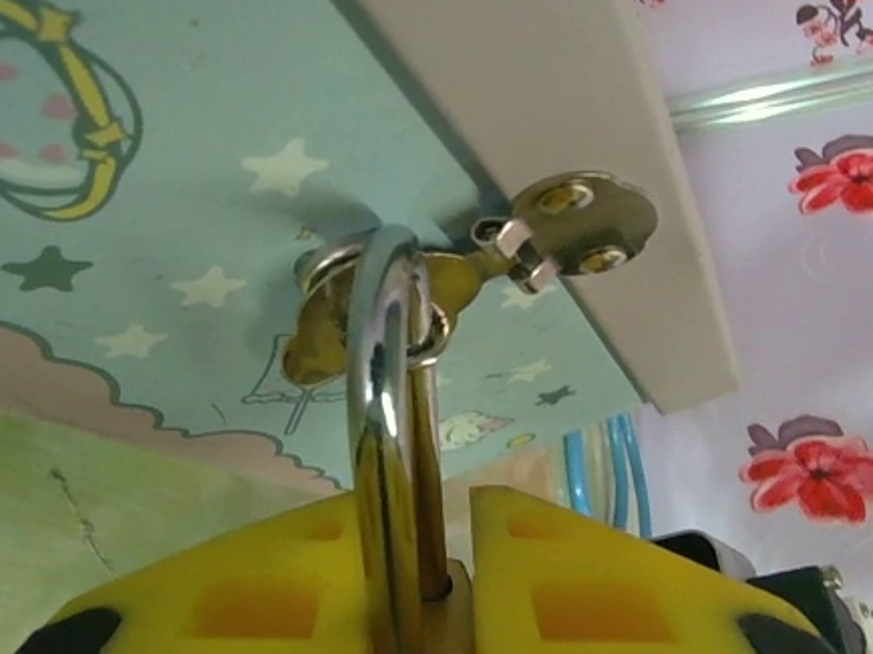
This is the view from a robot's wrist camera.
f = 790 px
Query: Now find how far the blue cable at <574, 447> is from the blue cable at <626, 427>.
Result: Approx. 0.150 m
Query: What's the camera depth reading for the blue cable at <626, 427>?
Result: Approx. 0.563 m
